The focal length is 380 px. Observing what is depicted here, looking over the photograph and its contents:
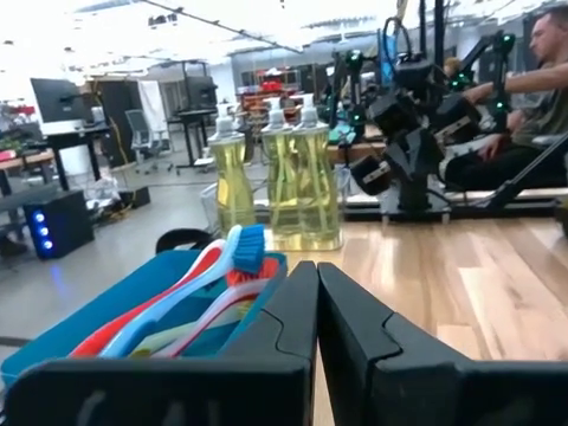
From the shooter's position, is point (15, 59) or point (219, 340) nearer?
point (219, 340)

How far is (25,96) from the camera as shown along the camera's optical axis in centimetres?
374.3

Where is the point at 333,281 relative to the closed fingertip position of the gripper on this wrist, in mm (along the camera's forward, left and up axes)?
(-18, -1, 4)

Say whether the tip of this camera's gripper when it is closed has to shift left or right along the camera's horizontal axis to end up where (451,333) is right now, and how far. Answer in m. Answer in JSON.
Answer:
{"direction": "right", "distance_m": 0.161}

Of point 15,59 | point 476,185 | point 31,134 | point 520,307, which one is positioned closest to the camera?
point 520,307

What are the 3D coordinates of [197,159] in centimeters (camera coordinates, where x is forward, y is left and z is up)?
(527.9, 119.2, 73.8)

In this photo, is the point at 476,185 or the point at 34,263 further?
the point at 34,263

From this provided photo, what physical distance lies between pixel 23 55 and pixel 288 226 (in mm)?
5218

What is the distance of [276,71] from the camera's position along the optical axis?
4.72 m

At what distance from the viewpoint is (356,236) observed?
0.68 meters

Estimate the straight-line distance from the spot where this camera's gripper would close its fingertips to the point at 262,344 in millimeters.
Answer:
50

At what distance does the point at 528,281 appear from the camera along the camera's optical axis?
0.47 m

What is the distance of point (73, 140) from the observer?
4.04 m

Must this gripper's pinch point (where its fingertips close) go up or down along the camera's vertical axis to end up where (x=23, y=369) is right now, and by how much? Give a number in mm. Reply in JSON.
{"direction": "down", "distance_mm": 117}

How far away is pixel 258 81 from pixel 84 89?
1975mm

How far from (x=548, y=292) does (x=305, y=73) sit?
4622 mm

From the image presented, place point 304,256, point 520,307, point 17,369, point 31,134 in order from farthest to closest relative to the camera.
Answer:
point 31,134 → point 304,256 → point 520,307 → point 17,369

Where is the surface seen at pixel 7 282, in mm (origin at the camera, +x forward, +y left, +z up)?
(2890, 2098, -526)

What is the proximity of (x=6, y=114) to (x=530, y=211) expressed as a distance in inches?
180.38

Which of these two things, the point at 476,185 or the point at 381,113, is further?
the point at 476,185

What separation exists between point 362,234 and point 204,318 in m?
0.36

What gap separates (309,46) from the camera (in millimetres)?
4614

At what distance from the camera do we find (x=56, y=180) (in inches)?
150.03

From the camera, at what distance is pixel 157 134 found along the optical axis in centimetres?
510.5

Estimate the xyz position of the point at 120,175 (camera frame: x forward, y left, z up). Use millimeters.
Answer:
(5045, 2154, 490)

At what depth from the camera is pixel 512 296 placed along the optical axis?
44.0cm

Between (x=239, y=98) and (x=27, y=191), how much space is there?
2603mm
